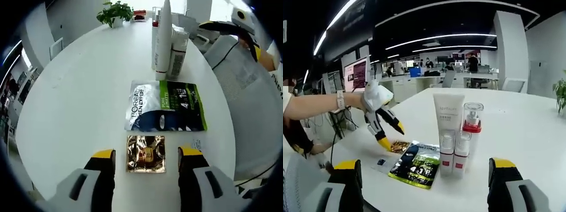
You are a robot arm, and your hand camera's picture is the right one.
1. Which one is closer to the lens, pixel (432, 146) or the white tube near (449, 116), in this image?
The white tube near (449, 116)
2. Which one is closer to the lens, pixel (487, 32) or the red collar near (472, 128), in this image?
The red collar near (472, 128)
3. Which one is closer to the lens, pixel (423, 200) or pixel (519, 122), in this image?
Pixel (423, 200)
